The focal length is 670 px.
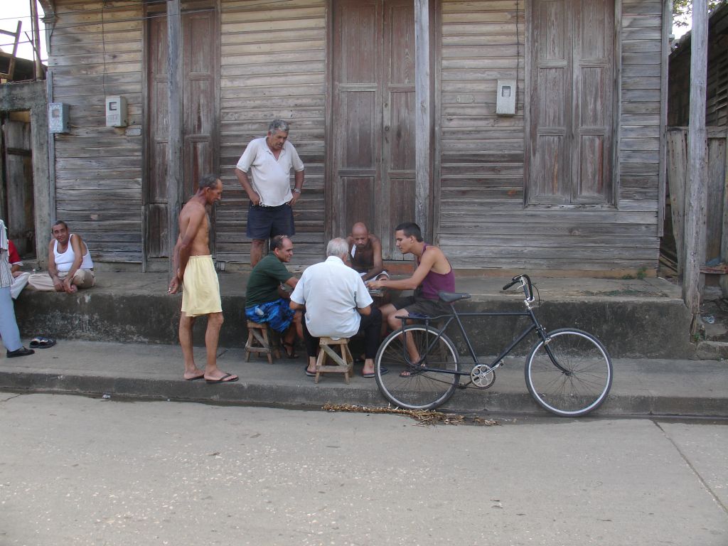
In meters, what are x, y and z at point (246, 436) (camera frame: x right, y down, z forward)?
(-0.85, 1.19, 4.88)

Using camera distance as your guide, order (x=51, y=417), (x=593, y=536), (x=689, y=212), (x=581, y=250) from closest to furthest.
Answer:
(x=593, y=536)
(x=51, y=417)
(x=689, y=212)
(x=581, y=250)

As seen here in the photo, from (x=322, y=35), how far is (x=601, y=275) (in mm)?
4465

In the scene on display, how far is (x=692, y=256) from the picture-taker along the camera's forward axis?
21.7 ft

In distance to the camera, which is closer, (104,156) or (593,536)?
(593,536)

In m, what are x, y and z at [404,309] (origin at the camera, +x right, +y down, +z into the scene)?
(0.36, 0.33, 6.03)

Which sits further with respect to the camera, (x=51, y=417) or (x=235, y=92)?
(x=235, y=92)

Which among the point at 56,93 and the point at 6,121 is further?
the point at 6,121

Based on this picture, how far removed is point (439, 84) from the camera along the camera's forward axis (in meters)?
8.11

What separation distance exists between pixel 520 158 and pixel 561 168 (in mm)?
512

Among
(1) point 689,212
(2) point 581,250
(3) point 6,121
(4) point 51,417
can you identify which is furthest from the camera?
(3) point 6,121

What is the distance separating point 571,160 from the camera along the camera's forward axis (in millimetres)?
8031

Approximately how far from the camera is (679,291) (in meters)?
7.00

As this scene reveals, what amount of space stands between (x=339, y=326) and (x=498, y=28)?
4.42m

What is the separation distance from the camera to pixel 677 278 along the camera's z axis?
7812mm

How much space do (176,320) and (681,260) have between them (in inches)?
222

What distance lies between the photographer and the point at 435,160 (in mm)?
8172

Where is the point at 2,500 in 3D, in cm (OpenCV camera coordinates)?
(-204, 128, 378)

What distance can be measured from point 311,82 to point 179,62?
5.31ft

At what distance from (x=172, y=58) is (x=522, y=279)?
4428 mm

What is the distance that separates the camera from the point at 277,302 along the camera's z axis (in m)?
6.41

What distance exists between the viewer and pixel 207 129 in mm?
8703

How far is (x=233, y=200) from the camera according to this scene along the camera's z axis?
28.2 ft
